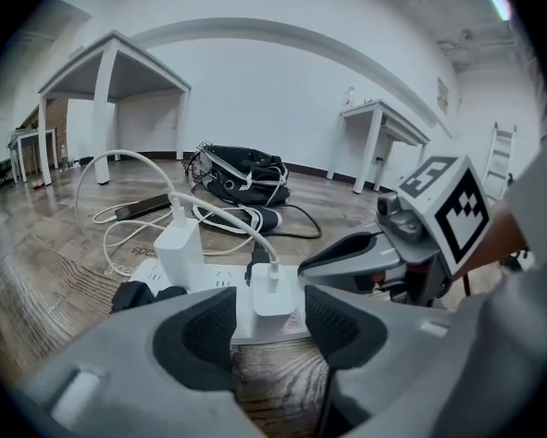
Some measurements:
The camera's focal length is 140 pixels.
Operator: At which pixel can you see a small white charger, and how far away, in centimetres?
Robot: x=275, y=290, 8.5 cm
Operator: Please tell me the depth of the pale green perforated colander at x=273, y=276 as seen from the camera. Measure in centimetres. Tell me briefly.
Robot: I can't spot any pale green perforated colander.
